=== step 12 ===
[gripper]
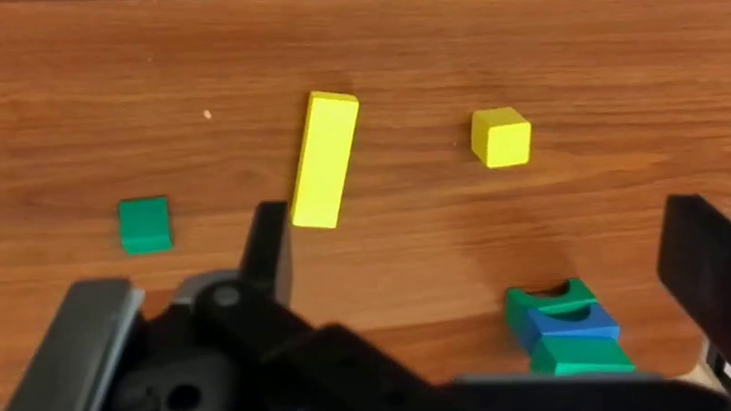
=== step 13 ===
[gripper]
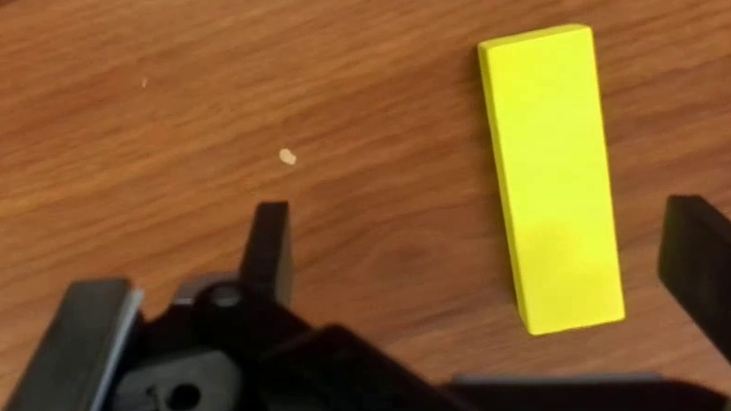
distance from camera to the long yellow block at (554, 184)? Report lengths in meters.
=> From the viewpoint of this photo, the long yellow block at (554, 184) is 0.202 m away.
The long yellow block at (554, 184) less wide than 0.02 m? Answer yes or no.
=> no
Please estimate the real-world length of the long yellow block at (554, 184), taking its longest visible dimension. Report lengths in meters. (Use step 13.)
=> The span of the long yellow block at (554, 184) along its longest direction is 0.093 m.
